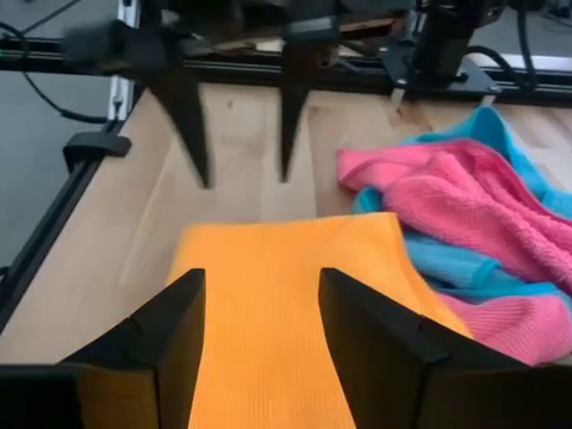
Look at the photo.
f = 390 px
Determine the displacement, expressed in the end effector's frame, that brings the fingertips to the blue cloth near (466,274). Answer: right 12.8 cm / down 5.5 cm / forward 10.4 cm
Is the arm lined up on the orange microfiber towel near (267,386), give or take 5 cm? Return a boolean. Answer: false
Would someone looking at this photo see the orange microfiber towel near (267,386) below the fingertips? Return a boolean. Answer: true
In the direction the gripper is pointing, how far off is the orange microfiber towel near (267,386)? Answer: 4.5 cm
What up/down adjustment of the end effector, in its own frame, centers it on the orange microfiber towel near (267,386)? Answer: down 8.3 cm
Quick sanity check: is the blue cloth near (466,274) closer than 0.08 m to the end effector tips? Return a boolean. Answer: false
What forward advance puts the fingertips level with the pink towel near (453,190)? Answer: 15.9 cm
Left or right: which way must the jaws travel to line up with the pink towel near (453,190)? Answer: right
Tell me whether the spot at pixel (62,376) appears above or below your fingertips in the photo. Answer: below
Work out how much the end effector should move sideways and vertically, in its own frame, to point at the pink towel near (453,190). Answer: right 14.3 cm / down 2.0 cm
